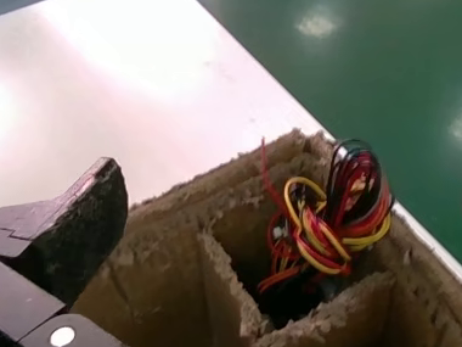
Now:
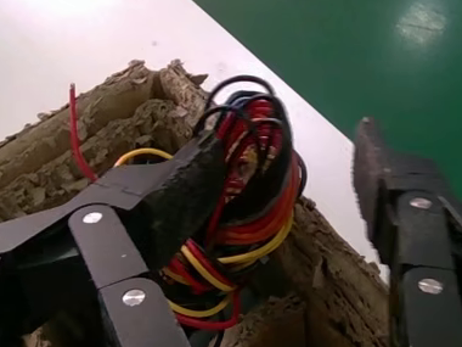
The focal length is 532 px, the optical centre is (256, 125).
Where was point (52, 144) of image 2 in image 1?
[247, 171]
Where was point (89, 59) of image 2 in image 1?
[201, 128]
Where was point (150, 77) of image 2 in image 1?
[304, 139]
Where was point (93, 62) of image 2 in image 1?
[204, 132]
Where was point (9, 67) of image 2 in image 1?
[137, 128]
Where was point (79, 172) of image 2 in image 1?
[256, 191]
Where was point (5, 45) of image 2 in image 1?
[135, 111]
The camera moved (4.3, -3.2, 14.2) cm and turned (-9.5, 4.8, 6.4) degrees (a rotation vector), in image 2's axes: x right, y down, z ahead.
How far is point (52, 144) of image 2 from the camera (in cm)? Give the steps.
Same point in image 1: (247, 171)
Lens distortion: small
With the camera's turn undone = (247, 171) rotated by (9.5, -4.8, -6.4) degrees = (203, 86)
Shift in x = 203 − 52 = 151 px
Pixels from centre = 203 − 256 = -53 px
Depth = (focal length × move right − pixels from centre × move ahead) ÷ shift = (532 × 4.3 − (-53) × 14.2) ÷ 151 = (2287.6 − (-752.6)) ÷ 151 = 3040.2 ÷ 151 = 20.1 cm
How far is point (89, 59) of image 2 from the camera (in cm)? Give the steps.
Same point in image 1: (201, 128)
Lens distortion: small
With the camera's turn undone = (201, 128) rotated by (9.5, -4.8, -6.4) degrees = (150, 48)
Shift in x = 150 − 89 = 61 px
Pixels from centre = 150 − 256 = -106 px
Depth = (focal length × move right − pixels from centre × move ahead) ÷ shift = (532 × 4.3 − (-106) × 14.2) ÷ 61 = (2287.6 − (-1505.2)) ÷ 61 = 3792.8 ÷ 61 = 62.2 cm
